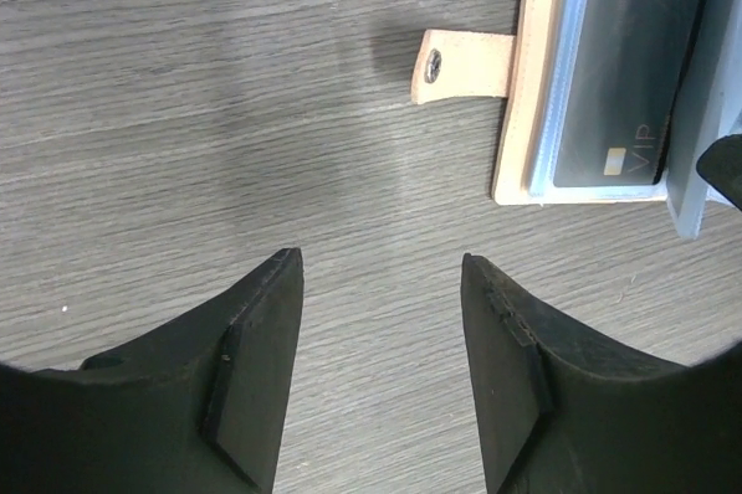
1. Compute the lateral displacement of the black credit card @ 627,72 from the center of the fingertips. In meters, please.
right 0.091
2. Find the depth of the black credit card @ 627,72. In meters, please. Leave out the unit.
0.197
